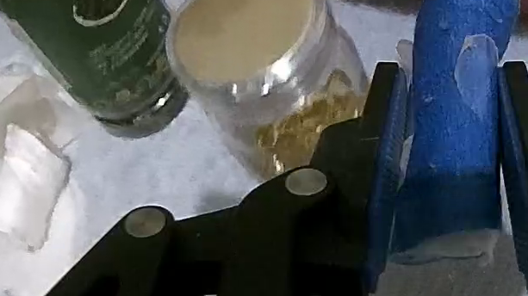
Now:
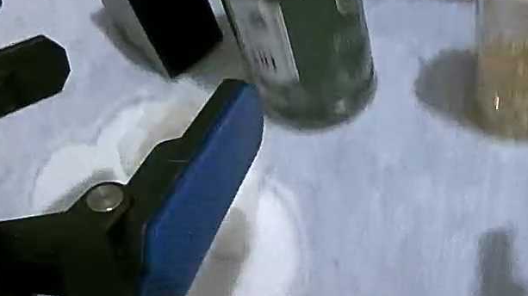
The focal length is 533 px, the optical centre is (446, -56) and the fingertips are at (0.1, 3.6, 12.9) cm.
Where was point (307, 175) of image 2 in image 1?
[97, 181]
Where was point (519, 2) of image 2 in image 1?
[215, 89]
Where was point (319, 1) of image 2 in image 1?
[59, 18]
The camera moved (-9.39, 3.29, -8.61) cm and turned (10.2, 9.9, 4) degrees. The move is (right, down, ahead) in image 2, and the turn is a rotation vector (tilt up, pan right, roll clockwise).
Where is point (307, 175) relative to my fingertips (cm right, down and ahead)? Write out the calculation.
Match in image 1: (97, 181)
Lens distortion: too large to triangulate
Depth: about 20.2 cm
Right of the camera: about -5.8 cm
Down from the camera: about 9.7 cm
From the fingertips = (right, down, depth) - fingertips = (-5.8, 9.7, 20.2) - (0.1, 3.6, 12.9) = (-5.9, 6.1, 7.3) cm
Between the fingers? no
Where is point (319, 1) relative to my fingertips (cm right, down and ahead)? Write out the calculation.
Match in image 1: (59, 18)
Lens distortion: too large to triangulate
Depth: about 18.9 cm
Right of the camera = (x - centre x) * depth / focal length = (319 - 446) * 18.9 / 533 = -4.5 cm
Down from the camera = (y - centre y) * depth / focal length = (1 - (-56)) * 18.9 / 533 = 2.0 cm
From the fingertips = (right, down, depth) - fingertips = (-4.5, 2.0, 18.9) - (0.1, 3.6, 12.9) = (-4.6, -1.6, 6.0) cm
Between the fingers? no
